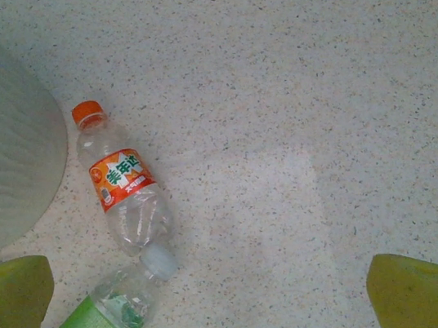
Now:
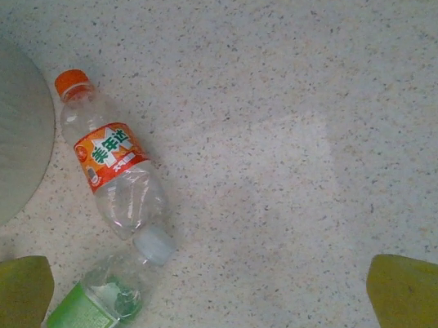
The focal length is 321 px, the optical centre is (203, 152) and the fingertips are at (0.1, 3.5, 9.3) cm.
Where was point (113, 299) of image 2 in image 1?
[121, 312]
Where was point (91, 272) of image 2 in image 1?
[100, 286]
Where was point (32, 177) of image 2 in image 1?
[44, 197]
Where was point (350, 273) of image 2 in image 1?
[337, 291]
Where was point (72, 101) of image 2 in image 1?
[88, 129]
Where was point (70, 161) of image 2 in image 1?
[80, 184]
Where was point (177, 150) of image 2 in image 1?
[180, 176]
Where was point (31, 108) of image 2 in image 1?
[50, 134]
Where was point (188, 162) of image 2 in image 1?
[190, 187]
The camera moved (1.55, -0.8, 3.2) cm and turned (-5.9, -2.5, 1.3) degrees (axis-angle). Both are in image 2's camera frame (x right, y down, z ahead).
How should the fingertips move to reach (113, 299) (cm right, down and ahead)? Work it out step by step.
Same point in image 1: (121, 312)
Lens distortion: small
Without the rotation = (121, 312) rotated by (5.9, 2.5, -1.3) degrees = (142, 273)
Parallax in x = 142 - 113 = 29 px
Pixels from centre = 142 - 203 = -61 px
Depth = (focal length * move right - pixels from centre * move ahead) / parallax = (321 * 1.55 - (-61) * 3.2) / 29 = (497.55 - (-195.2)) / 29 = 692.75 / 29 = 23.9 cm
Right of the camera ≈ -6.8 cm
Down from the camera ≈ 11.1 cm
From the fingertips = (right, down, depth) - fingertips = (-6.8, 11.1, 23.9) - (0.1, 3.5, 9.3) = (-6.9, 7.6, 14.6) cm
If I closed now, would that point be between the fingertips? no
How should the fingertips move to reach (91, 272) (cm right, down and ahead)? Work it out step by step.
Same point in image 1: (100, 286)
Lens distortion: small
Without the rotation = (100, 286) rotated by (5.9, 2.5, -1.3) degrees = (121, 249)
Parallax in x = 121 - 91 = 30 px
Pixels from centre = 121 - 203 = -82 px
Depth = (focal length * move right - pixels from centre * move ahead) / parallax = (321 * 1.55 - (-82) * 3.2) / 30 = (497.55 - (-262.4)) / 30 = 759.95 / 30 = 25.3 cm
Right of the camera ≈ -9.0 cm
Down from the camera ≈ 9.5 cm
From the fingertips = (right, down, depth) - fingertips = (-9.0, 9.5, 25.3) - (0.1, 3.5, 9.3) = (-9.1, 6.0, 16.0) cm
If I closed now, would that point be between the fingertips? no
